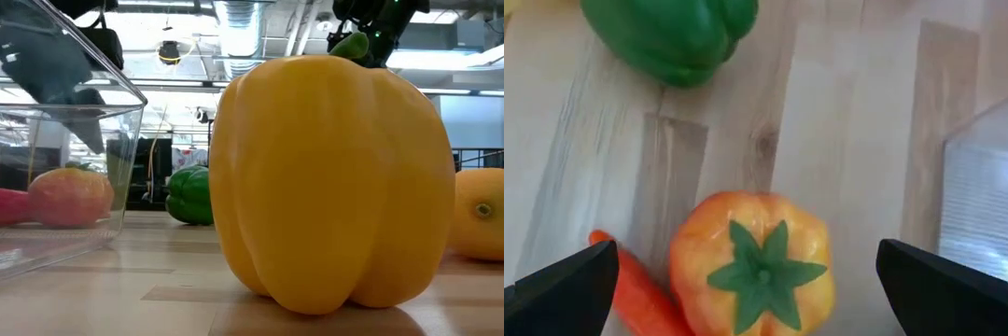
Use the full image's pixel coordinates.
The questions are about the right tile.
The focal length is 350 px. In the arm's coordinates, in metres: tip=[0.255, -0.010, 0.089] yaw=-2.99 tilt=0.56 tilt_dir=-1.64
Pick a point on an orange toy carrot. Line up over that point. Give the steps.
Orange toy carrot: pixel (664, 322)
Where the gripper would land: (730, 260)
Error right in the image: about -0.026 m
Error up in the image: about -0.029 m
Image right, in the arm's axes = (cos(yaw), sin(yaw)) = (cos(-2.99), sin(-2.99)) = (-0.989, -0.151)
Image up, in the arm's axes = (-sin(yaw), cos(yaw)) = (0.151, -0.989)
Move = error right * image right + error up * image up = -0.026 * (-0.989, -0.151) + (-0.029) * (0.151, -0.989) = (0.021, 0.033) m
Target = tip + move = (0.255, -0.010) + (0.021, 0.033) = (0.276, 0.023) m
Distance to move = sqrt(0.021^2 + 0.033^2) = 0.039 m
Lined up before the move (within 0.02 m)? 0.039 >= 0.02, so no
